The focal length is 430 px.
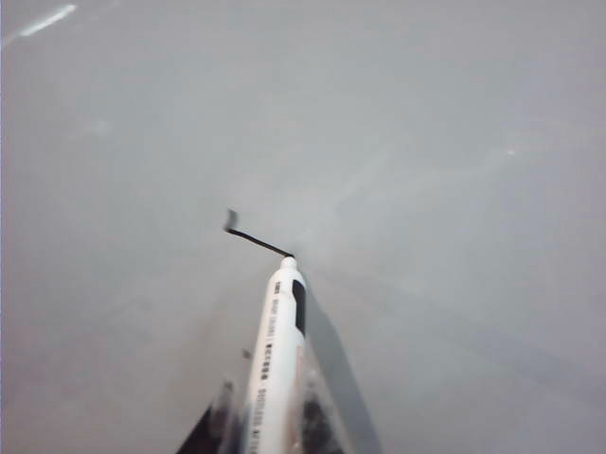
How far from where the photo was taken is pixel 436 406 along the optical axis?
0.659 feet

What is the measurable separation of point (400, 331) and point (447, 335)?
20mm

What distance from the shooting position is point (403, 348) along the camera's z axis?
19.2 cm

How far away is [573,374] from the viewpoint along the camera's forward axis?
173mm

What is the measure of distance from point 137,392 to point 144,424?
1.7 centimetres

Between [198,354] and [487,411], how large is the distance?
0.455ft

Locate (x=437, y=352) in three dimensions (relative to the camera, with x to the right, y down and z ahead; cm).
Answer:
(5.6, 5.5, 18.7)

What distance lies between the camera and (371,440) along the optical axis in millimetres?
215

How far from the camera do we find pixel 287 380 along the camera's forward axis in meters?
0.110

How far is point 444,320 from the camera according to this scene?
0.595 feet

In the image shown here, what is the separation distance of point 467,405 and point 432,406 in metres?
0.016

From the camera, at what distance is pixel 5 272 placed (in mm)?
237

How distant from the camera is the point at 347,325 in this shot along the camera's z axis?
196 millimetres

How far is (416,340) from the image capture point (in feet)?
0.617

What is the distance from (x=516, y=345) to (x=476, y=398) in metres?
0.034

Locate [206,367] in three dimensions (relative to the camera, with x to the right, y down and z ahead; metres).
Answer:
(-0.051, 0.072, 0.218)

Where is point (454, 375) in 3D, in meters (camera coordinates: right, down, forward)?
(0.064, 0.066, 0.190)
